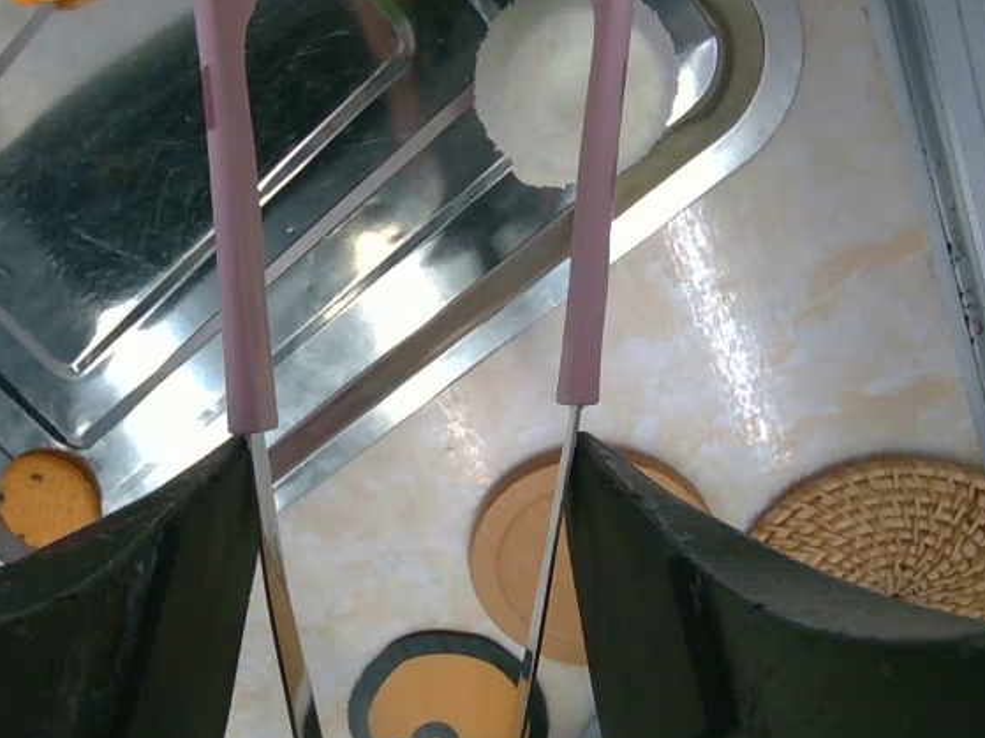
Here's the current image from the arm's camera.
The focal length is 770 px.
How far should the hand move laterally to line up with the metal tray at (x=746, y=104)? Answer in a sentence. Answer: The side offset from the fingertips to the metal tray at (x=746, y=104) works out to 9.2 cm right.
Does the ray from the fingers go within 1.9 cm of the round cream pastry at (x=550, y=81)? Return a boolean. Answer: False
How far away from the viewer does the metal tray at (x=746, y=104) sit? Answer in a sentence. Answer: Seen from the camera, the metal tray at (x=746, y=104) lies at a depth of 21.3 cm.
After a 7 cm push forward along its pointing axis, is the end effector still shy of the round cream pastry at (x=550, y=81)? Return a boolean. Answer: True
